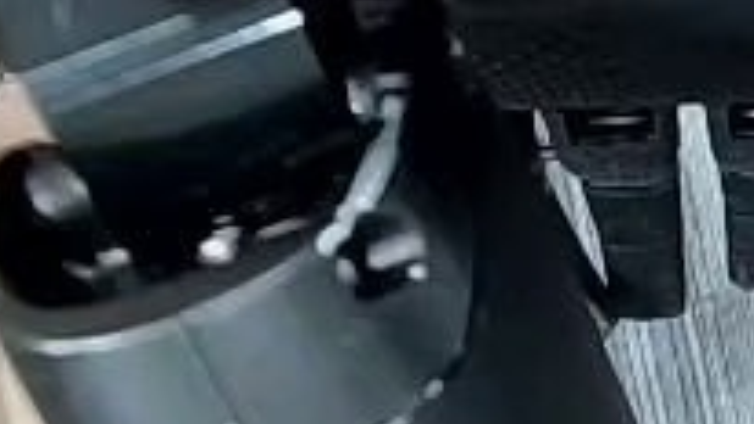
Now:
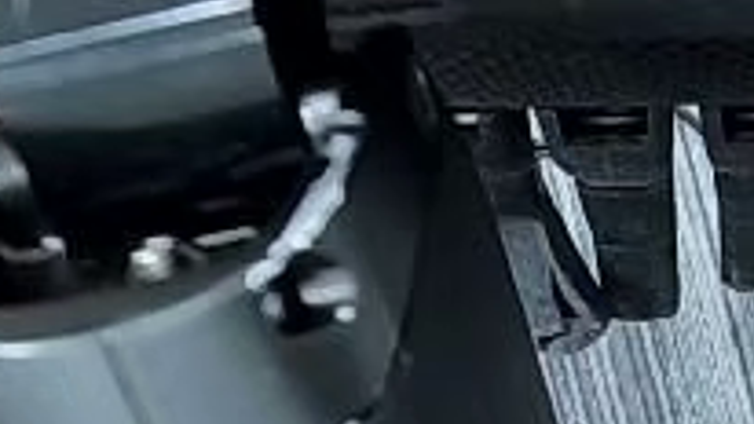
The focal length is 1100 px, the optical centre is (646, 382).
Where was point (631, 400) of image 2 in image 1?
[668, 375]
